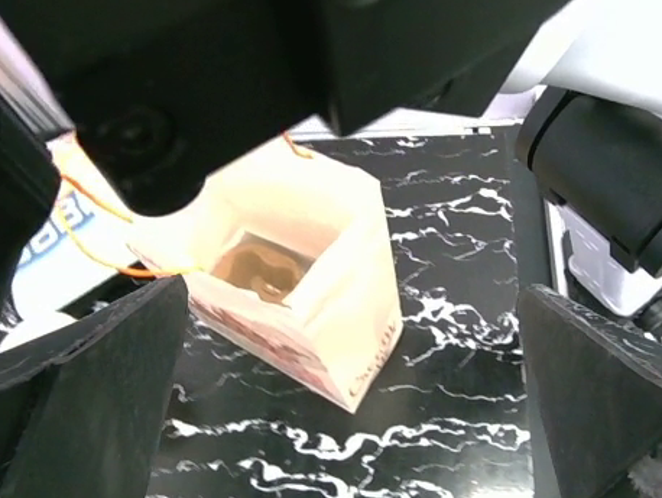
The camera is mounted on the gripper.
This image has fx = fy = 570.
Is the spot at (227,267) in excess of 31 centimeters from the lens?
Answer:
Yes
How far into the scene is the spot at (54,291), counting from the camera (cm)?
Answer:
68.7 centimeters
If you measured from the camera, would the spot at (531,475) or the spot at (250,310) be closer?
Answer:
The spot at (250,310)
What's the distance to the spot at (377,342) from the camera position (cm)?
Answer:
55.0 centimeters
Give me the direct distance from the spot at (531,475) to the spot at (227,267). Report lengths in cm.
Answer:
38.5 centimeters
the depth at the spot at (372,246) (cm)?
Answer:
42.7 centimeters
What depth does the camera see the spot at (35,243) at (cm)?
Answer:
72.6 centimeters
